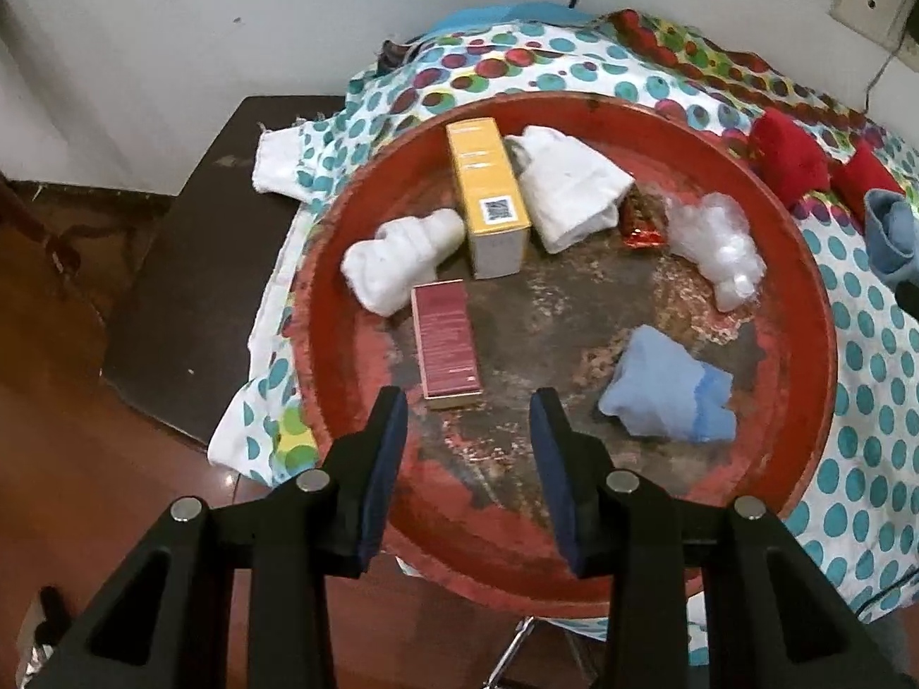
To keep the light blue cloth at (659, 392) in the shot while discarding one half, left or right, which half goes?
left

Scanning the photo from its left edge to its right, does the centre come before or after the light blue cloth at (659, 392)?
before

